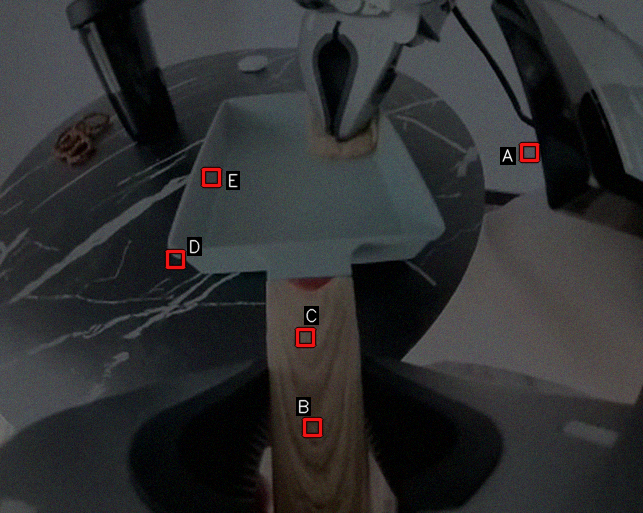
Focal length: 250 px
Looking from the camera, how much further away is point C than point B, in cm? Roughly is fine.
about 2 cm
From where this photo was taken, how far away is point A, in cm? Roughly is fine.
about 92 cm
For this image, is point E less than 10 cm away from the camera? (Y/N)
N
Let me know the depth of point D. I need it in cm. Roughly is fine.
about 16 cm
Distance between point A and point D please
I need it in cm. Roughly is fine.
about 143 cm
